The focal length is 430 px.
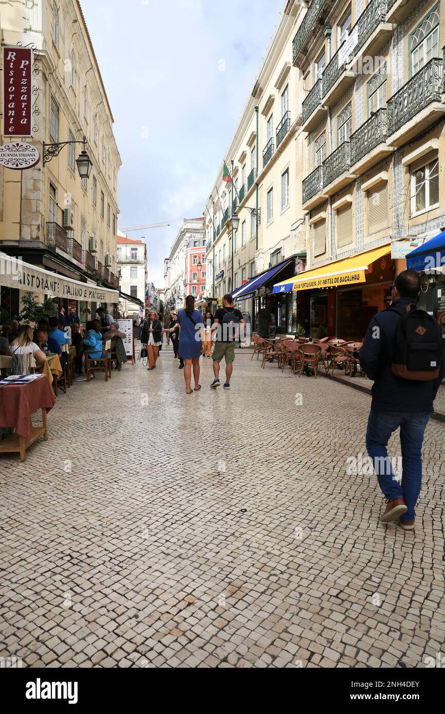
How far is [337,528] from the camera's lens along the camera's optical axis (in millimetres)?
3121

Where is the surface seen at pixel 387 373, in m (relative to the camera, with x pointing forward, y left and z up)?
(3.05, -1.17, -0.11)

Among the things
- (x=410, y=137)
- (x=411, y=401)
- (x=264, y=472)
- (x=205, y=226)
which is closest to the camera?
(x=411, y=401)

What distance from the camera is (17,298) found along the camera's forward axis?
12883mm

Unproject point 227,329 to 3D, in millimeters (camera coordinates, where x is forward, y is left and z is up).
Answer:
(8812, -110, 571)

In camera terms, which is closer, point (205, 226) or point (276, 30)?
point (276, 30)

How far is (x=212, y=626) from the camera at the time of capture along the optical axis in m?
2.10

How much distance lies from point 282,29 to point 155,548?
2423 centimetres

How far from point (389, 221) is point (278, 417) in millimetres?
8585

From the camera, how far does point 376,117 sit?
40.8ft

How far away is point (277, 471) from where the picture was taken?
14.0 feet

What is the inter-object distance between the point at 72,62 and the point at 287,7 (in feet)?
31.9

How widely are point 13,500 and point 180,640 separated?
2.19 m

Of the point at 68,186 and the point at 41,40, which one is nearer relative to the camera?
the point at 41,40

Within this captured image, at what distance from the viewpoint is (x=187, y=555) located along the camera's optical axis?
2746 mm

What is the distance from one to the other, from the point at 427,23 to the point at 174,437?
1209cm

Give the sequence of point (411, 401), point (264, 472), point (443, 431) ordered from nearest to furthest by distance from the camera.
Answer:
point (411, 401), point (264, 472), point (443, 431)

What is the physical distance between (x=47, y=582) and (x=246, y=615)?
1160mm

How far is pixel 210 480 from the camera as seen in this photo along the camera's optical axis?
4.02 metres

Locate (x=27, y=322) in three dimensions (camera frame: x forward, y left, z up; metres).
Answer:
(8.76, 3.95, 0.70)

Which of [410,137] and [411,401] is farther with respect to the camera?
[410,137]

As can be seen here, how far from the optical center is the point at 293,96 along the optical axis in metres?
19.8

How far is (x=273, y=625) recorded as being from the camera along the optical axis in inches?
83.0
